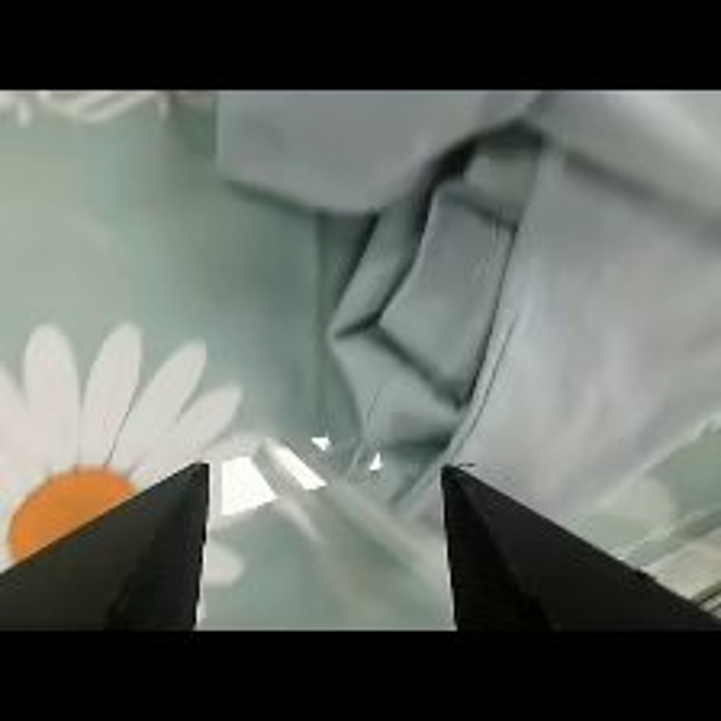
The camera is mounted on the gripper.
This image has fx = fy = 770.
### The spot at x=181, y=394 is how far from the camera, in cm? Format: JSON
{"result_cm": 23.0}

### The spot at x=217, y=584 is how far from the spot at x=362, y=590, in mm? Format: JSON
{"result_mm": 68}

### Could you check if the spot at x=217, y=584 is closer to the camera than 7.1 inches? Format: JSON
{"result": false}

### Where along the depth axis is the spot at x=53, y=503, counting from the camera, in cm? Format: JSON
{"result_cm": 21.8}

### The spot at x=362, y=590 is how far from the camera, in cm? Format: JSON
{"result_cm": 30.5}

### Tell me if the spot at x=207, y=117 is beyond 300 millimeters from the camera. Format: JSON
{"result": false}

